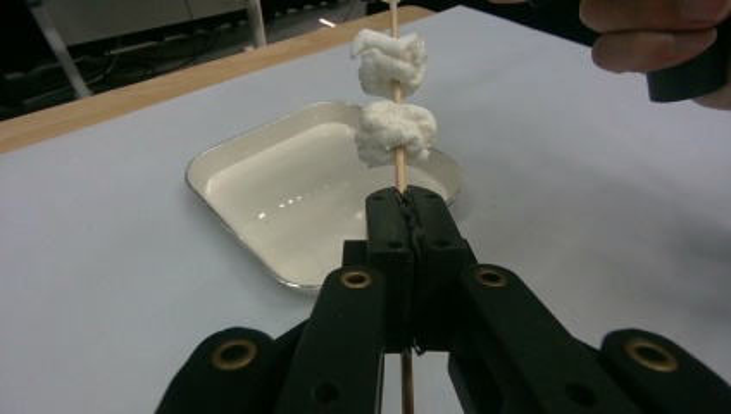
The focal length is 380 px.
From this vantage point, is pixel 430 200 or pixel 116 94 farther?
pixel 116 94

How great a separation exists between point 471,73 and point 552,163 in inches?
6.31

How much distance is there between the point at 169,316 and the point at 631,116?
16.62 inches

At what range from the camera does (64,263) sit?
22.1 centimetres

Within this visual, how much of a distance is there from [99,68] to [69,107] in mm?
1678

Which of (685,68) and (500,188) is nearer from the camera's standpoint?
(685,68)

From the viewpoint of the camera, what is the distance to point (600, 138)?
1.079ft

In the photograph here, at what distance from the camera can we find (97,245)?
23.0 centimetres

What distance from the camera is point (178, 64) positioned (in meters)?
1.778

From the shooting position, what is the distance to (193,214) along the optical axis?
25.1 centimetres

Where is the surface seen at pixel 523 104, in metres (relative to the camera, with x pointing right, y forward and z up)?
(0.155, 0.367, 0.101)

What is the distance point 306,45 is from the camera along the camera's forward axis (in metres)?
0.499

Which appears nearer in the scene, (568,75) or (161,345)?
(161,345)

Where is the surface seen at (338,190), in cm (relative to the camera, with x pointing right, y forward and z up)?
(-1.9, 26.9, 1.2)

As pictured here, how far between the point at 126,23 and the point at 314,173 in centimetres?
161.9

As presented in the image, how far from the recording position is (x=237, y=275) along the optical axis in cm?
21.8

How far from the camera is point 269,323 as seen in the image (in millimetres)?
197
